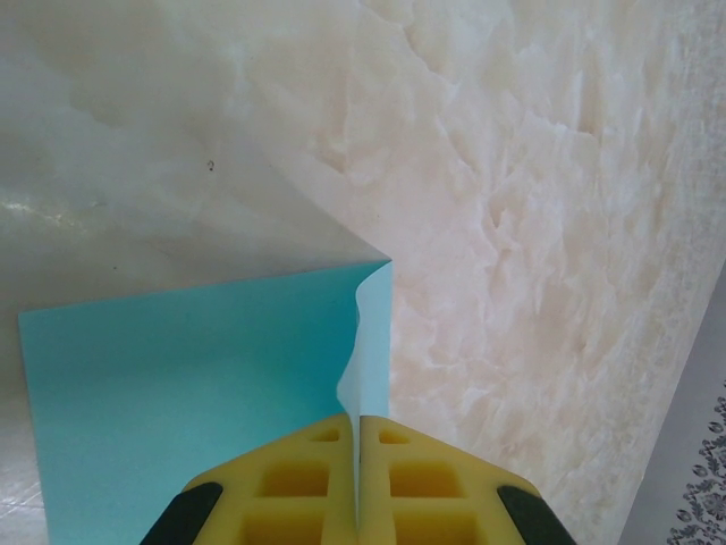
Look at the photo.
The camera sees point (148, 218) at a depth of 9cm.
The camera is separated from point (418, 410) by 17cm.
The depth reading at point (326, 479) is 7cm.
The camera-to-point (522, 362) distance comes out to 23cm.
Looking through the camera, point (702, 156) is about 38cm away.
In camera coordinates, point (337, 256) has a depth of 13cm.
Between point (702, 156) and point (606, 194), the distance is 20cm.
